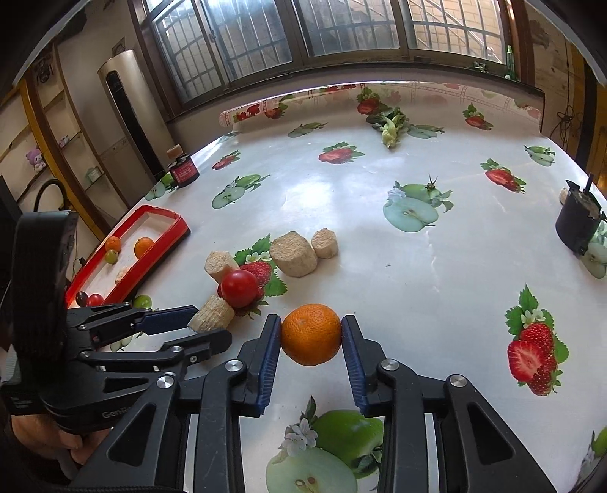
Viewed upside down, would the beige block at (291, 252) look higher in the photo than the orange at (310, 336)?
no
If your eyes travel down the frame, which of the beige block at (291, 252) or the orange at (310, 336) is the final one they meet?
the orange
